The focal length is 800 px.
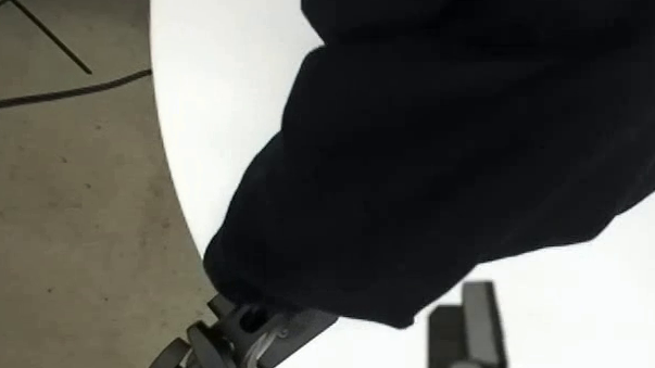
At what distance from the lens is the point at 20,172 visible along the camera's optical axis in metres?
1.51

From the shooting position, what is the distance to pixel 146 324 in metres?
1.51

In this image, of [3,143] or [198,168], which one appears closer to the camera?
[198,168]

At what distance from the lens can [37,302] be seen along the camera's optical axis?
1535 mm

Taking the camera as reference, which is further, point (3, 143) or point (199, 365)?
point (3, 143)

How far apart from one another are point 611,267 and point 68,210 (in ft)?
3.64

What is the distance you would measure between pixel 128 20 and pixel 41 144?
272mm

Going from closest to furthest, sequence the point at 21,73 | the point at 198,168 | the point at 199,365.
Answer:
the point at 199,365 < the point at 198,168 < the point at 21,73

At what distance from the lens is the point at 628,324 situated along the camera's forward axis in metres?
0.64

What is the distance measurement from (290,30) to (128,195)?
35.08 inches

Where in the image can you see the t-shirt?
(494, 103)

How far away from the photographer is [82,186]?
1.50 meters

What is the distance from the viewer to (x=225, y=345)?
0.41 meters

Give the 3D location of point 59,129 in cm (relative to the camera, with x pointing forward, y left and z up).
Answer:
(149.0, 46.3, 9.2)

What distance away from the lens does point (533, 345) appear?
65.2 centimetres

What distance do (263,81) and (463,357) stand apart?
55.8cm

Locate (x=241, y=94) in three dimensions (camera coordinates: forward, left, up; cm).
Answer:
(67.7, 6.8, 7.2)

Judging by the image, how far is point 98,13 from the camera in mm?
1458
